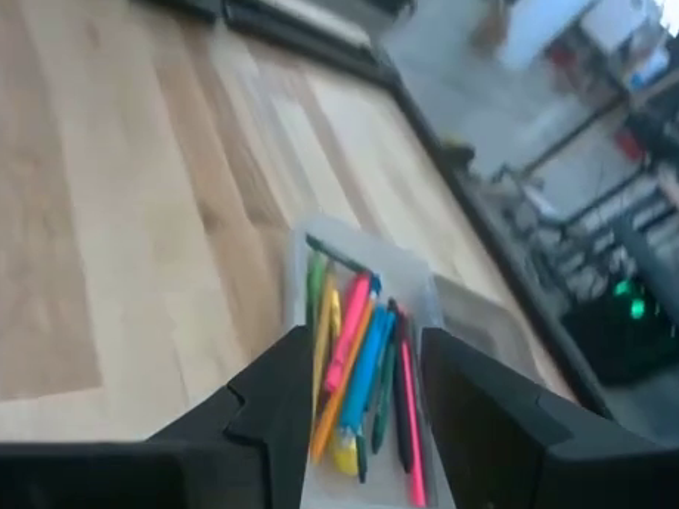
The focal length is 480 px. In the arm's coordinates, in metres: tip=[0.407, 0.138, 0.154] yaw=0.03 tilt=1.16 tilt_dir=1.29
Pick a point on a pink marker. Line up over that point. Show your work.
Pink marker: at (362, 282)
Going straight down, the gripper lands at: (127, 503)
Offset right in the image ≈ 0.141 m
Offset up in the image ≈ 0.185 m
Image right, in the arm's axes = (cos(yaw), sin(yaw)) = (cos(0.03), sin(0.03)) = (1.000, 0.030)
Image up, in the arm's axes = (-sin(yaw), cos(yaw)) = (-0.030, 1.000)
Move = offset right × image right + offset up × image up = 0.141 × (1.000, 0.030) + 0.185 × (-0.030, 1.000) = (0.135, 0.189) m
New position = tip + move = (0.407, 0.138) + (0.135, 0.189) = (0.542, 0.327) m
Length of the move = √(0.135² + 0.189²) = 0.232 m
Already lined up (within 0.02 m)? 0.232 ≥ 0.02, so no
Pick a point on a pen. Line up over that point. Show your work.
Pen: at (329, 413)
Going straight down, the gripper lands at: (127, 503)
Offset right in the image ≈ 0.097 m
Offset up in the image ≈ 0.059 m
Image right, in the arm's axes = (cos(yaw), sin(yaw)) = (cos(0.03), sin(0.03)) = (1.000, 0.030)
Image up, in the arm's axes = (-sin(yaw), cos(yaw)) = (-0.030, 1.000)
Move = offset right × image right + offset up × image up = 0.097 × (1.000, 0.030) + 0.059 × (-0.030, 1.000) = (0.095, 0.062) m
New position = tip + move = (0.407, 0.138) + (0.095, 0.062) = (0.502, 0.200) m
Length of the move = √(0.095² + 0.062²) = 0.113 m
Already lined up (within 0.02 m)? 0.113 ≥ 0.02, so no
